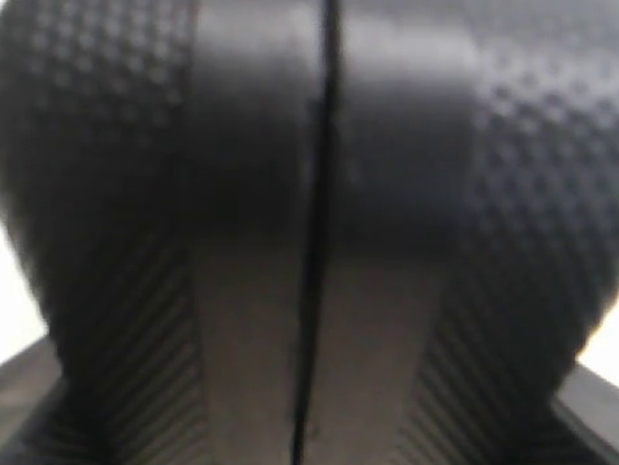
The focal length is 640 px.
The distance between the lens and pixel <111, 129> is 46 mm.
Along the camera's viewing axis, pixel <55, 464> is 65 mm out.
In this image, the depth of pixel <343, 201> is roughly 49 mm.
